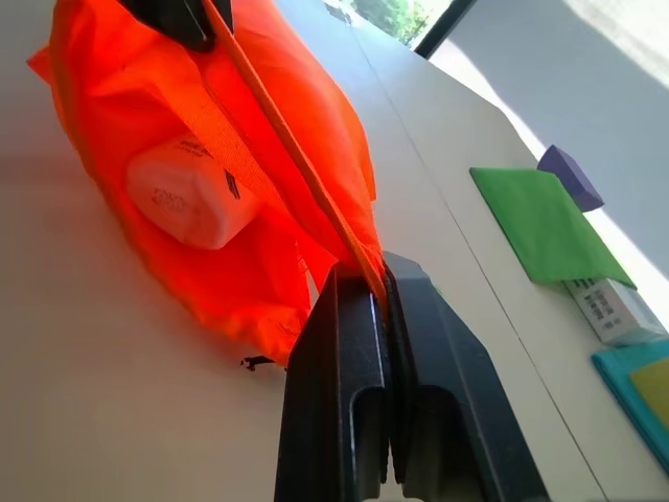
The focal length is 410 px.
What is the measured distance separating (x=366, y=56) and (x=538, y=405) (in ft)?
1.321

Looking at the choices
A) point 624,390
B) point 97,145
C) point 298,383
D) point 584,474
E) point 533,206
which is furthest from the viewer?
point 533,206

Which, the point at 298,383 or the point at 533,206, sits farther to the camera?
the point at 533,206

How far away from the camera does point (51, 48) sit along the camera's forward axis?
4.60 inches

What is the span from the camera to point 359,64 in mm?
447

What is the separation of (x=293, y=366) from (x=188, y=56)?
0.078 metres

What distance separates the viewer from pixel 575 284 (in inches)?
16.08

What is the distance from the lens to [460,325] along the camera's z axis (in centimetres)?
6.9

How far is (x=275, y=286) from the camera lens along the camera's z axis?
163 millimetres

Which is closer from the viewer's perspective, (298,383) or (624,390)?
(298,383)

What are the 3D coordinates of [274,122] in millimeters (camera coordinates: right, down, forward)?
(-11, -25, 82)

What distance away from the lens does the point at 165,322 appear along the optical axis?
14.1cm

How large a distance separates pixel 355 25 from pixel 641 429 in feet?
1.727

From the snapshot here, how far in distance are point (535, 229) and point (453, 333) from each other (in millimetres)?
393

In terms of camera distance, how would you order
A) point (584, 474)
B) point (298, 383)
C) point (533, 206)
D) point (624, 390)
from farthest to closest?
point (533, 206)
point (624, 390)
point (584, 474)
point (298, 383)

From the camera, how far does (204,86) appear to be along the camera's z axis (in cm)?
9.5

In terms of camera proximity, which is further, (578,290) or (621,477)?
(578,290)

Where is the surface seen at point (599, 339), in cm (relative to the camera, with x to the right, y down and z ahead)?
(24.8, 8.3, 38.1)

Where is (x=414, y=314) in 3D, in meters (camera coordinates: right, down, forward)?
(0.014, 0.011, 0.069)

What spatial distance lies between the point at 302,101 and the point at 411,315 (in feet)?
0.196

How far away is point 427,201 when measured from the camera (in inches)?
13.25

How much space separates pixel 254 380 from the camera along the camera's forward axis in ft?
0.477

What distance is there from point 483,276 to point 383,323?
0.267 m
